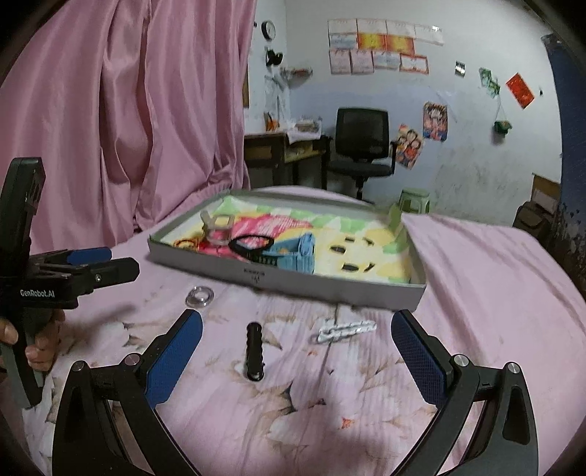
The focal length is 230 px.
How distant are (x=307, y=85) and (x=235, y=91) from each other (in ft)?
4.153

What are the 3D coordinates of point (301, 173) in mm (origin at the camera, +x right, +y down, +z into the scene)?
(70, -729, 2159)

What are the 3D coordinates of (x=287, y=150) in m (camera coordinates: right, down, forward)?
(-0.039, -0.499, 1.092)

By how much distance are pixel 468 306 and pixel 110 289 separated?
41.6 centimetres

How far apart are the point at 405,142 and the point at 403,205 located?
606 millimetres

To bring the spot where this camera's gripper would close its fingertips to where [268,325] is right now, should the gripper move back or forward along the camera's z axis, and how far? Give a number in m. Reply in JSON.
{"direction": "forward", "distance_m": 0.067}

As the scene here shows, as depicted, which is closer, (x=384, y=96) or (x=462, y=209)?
(x=384, y=96)

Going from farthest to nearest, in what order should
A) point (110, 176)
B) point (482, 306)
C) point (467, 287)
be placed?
point (110, 176) → point (467, 287) → point (482, 306)

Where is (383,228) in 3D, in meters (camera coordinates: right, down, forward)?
(0.159, -0.032, 0.383)

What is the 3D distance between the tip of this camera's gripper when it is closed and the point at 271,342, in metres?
0.072

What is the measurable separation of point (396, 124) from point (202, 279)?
82.74 inches

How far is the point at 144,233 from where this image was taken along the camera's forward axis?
35.5 cm

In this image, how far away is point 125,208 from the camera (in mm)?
507

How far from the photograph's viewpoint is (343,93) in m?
1.695

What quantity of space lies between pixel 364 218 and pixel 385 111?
1.683 metres

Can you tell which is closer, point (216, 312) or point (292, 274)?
point (216, 312)

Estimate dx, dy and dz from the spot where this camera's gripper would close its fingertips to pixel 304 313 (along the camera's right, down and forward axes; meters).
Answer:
(0.008, 0.028, 0.082)

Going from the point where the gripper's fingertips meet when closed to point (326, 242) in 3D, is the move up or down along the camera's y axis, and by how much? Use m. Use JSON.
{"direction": "up", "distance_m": 0.043}

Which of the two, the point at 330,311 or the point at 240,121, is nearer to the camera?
the point at 330,311

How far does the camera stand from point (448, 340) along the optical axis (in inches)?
6.51

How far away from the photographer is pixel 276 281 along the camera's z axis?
0.228 m

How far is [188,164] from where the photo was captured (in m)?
0.805

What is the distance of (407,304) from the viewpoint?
208 mm

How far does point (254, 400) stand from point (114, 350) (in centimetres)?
11.9

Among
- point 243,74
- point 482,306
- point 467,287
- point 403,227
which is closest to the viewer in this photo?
point 482,306

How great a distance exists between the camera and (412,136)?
5.468 feet

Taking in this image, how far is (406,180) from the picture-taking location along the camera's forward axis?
1865 mm
